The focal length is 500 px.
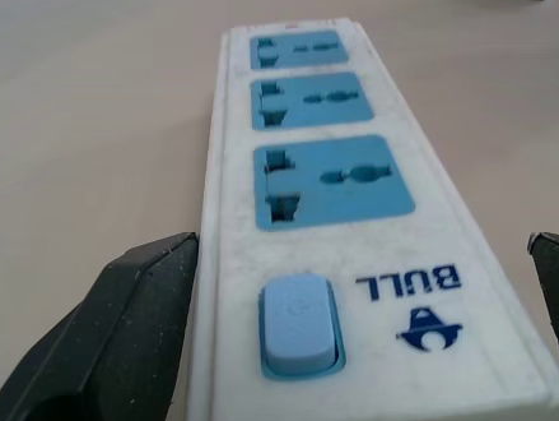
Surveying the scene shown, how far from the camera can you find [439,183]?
112mm

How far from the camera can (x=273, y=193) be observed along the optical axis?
0.373 ft

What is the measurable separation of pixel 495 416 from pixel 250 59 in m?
0.144

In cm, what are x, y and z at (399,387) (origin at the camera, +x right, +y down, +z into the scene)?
(1.8, 2.6, 7.4)

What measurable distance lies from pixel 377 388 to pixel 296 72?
0.117m

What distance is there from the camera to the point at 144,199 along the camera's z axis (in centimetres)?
18.6

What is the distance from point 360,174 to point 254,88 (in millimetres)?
56

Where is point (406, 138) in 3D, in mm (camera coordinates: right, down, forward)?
(33, -19, 128)

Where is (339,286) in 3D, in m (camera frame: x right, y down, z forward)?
(0.011, 0.014, 0.090)

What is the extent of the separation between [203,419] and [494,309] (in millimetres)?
49

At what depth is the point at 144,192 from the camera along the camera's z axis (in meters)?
0.190

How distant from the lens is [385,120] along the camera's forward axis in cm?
13.6

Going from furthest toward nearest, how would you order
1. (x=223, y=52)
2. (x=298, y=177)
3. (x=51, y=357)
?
(x=223, y=52) > (x=298, y=177) > (x=51, y=357)

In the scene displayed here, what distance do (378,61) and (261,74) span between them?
0.131ft

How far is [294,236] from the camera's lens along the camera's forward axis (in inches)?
4.01

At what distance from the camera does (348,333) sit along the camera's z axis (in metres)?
0.082

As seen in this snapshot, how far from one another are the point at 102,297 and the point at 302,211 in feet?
0.155

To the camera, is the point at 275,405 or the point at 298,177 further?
the point at 298,177

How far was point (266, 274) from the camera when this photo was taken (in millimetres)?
94

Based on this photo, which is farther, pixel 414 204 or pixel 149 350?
pixel 414 204

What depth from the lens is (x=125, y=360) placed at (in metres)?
0.070

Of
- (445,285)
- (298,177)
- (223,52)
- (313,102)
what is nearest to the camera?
(445,285)

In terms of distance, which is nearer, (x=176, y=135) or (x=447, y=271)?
(x=447, y=271)
